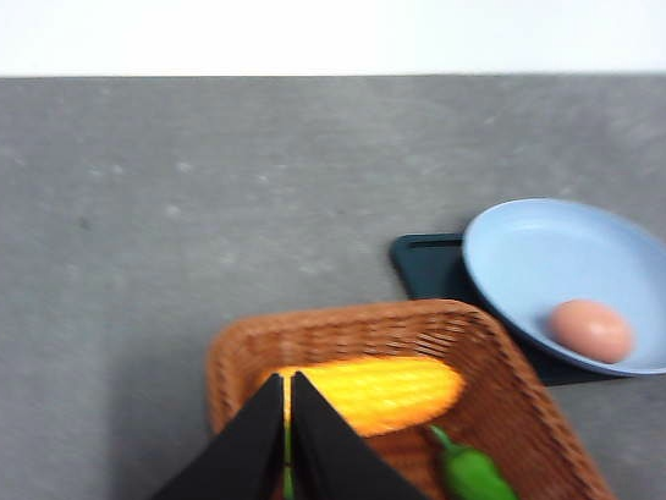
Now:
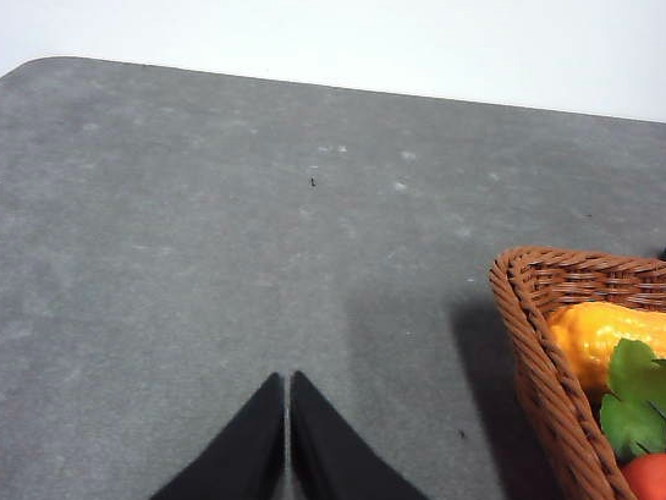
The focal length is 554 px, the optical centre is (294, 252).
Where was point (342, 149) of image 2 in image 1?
[117, 170]
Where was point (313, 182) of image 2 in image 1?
[84, 223]
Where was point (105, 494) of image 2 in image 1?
out of view
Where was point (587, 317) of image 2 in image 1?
hidden
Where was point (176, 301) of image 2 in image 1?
out of view
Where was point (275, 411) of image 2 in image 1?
on the gripper
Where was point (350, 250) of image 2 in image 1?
[117, 305]
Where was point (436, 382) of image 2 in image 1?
[184, 441]
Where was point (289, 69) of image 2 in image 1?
[58, 64]
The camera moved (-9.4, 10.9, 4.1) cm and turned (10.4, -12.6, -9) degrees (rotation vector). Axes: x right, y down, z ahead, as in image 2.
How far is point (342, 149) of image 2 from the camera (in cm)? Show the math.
Match in image 1: (117, 170)
Lens distortion: small
Without the rotation = (117, 170) rotated by (-10.4, 12.6, 9) degrees = (252, 257)
Parallax in y = 257 − 149 = 108 px
Pixels from centre = 257 − 252 = 5 px
Depth = (focal length × move down − pixels from centre × move ahead) ÷ parallax = (554 × 10.9 − 5 × 4.1) ÷ 108 = (6038.6 − 20.5) ÷ 108 = 6018.1 ÷ 108 = 55.7 cm
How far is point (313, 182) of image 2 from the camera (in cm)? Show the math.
Match in image 1: (84, 223)
Lens distortion: small
Without the rotation = (84, 223) rotated by (-10.4, 12.6, 9) degrees = (213, 301)
Parallax in y = 301 − 182 = 119 px
Pixels from centre = 301 − 252 = 49 px
Depth = (focal length × move down − pixels from centre × move ahead) ÷ parallax = (554 × 10.9 − 49 × 4.1) ÷ 119 = (6038.6 − 200.9) ÷ 119 = 5837.7 ÷ 119 = 49.1 cm
